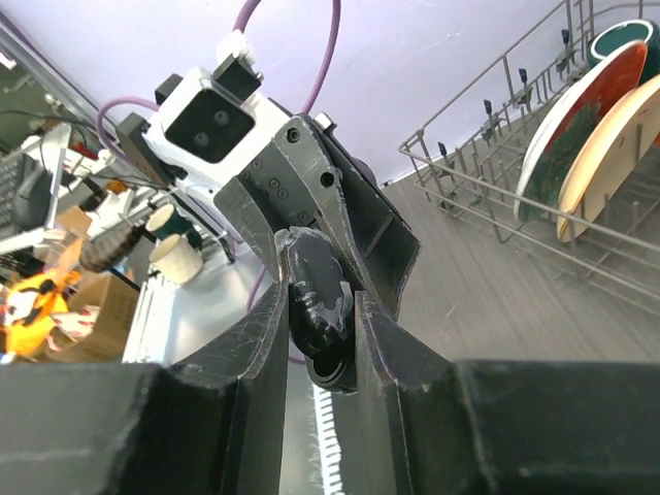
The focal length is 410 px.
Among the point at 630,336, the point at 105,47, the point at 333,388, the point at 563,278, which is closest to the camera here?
the point at 333,388

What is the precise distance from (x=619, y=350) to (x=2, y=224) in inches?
34.41

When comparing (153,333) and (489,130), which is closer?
(489,130)

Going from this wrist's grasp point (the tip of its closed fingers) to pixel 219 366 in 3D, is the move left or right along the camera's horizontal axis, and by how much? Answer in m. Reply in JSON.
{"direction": "left", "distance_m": 0.018}

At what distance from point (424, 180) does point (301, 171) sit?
0.572m

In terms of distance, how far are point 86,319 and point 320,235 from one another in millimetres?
2522

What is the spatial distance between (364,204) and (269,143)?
0.063 m

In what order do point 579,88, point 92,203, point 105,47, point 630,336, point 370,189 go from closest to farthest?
point 370,189, point 579,88, point 630,336, point 105,47, point 92,203

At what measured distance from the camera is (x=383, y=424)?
67 mm

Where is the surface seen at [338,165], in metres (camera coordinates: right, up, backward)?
(0.004, 0.045, -0.223)

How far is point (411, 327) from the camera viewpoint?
0.578 meters

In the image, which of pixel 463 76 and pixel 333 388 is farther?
pixel 463 76

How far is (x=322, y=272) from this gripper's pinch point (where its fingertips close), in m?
0.012

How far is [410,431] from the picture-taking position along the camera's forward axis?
5.5 cm

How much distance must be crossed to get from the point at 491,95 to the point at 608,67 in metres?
0.393

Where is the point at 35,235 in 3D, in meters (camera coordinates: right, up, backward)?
(-0.445, 0.017, -0.601)

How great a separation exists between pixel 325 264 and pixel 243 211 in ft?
0.275

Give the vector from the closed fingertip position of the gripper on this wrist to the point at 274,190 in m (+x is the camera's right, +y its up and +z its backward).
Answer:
(-0.030, 0.051, -0.087)

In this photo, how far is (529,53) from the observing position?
2.304 ft

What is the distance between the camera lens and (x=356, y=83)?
71.6 centimetres

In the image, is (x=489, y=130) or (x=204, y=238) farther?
(x=204, y=238)

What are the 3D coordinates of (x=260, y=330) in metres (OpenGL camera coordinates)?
(-0.017, -0.020, -0.097)

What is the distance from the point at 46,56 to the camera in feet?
2.050

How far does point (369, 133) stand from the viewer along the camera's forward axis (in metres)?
0.786

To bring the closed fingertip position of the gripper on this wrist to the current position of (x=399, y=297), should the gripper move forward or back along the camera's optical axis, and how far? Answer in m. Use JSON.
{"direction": "forward", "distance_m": 0.045}

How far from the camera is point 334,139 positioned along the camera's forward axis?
0.235m

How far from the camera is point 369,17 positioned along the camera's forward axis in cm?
64.4
